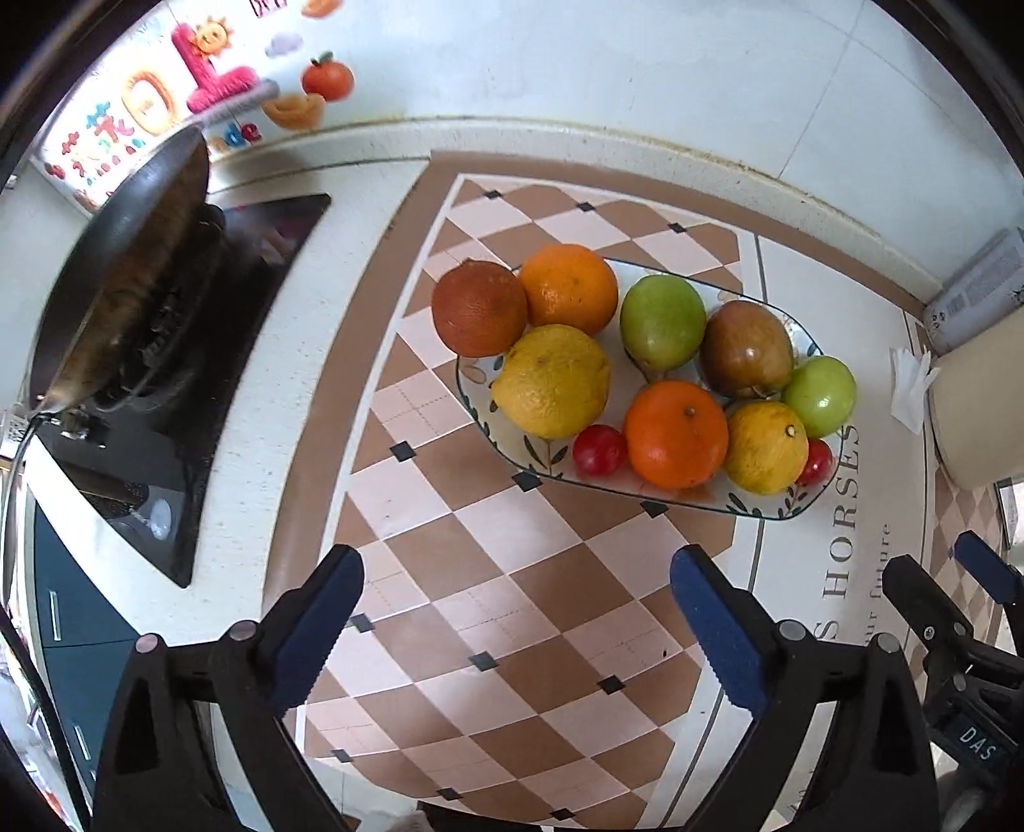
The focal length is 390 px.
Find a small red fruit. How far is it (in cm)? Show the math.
Position in the image: (599, 448)
Endpoints: (572, 450), (626, 450)
Apparent size = 626 − 572 = 54 px
True size ≈ 3.0 cm
Distance from the camera = focal length × true size ÷ apparent size = 390 × 3.0 ÷ 54 = 21.7 cm
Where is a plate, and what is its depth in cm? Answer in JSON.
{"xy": [528, 452], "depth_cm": 22.7}
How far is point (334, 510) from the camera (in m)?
0.244
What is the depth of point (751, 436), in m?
0.192
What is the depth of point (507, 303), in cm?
19.4
